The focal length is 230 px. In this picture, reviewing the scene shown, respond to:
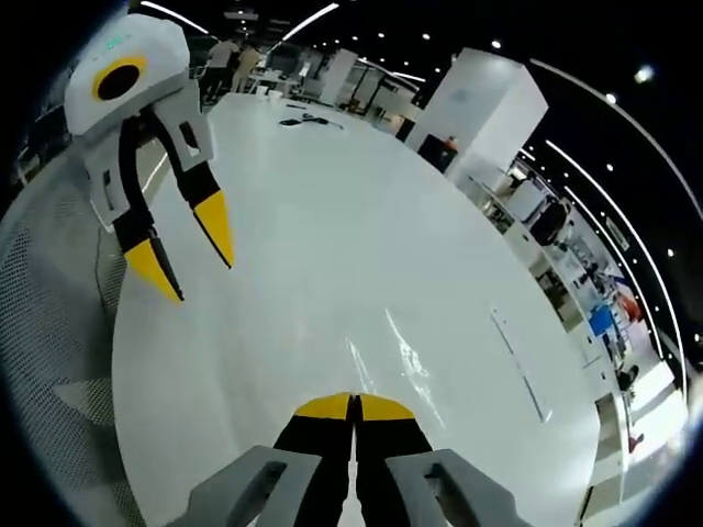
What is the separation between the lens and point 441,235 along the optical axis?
53.4 centimetres

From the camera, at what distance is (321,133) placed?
74.1 centimetres

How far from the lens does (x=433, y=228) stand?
0.540m

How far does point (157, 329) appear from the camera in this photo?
15.5 cm

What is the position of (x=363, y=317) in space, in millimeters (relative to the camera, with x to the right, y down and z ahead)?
(12, 43, 272)

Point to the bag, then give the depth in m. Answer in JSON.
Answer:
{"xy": [402, 357], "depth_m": 0.258}

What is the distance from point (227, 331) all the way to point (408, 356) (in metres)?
0.202

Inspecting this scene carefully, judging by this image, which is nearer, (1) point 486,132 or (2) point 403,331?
(2) point 403,331

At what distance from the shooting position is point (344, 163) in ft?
1.933

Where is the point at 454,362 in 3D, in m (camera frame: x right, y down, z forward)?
(0.141, 0.112, 0.285)

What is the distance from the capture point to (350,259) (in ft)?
1.082

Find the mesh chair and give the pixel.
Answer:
[62,329]

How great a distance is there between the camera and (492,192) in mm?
2025

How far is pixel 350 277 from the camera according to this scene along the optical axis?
307 mm

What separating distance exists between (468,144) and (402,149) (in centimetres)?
148.1

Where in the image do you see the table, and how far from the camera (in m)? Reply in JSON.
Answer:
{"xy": [330, 219], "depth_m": 0.374}

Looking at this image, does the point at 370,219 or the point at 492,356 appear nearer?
the point at 492,356

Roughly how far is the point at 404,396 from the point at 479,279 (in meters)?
0.380

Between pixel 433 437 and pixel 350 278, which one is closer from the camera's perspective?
pixel 433 437

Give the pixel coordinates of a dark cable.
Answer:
[302,120]

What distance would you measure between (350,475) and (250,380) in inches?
4.77
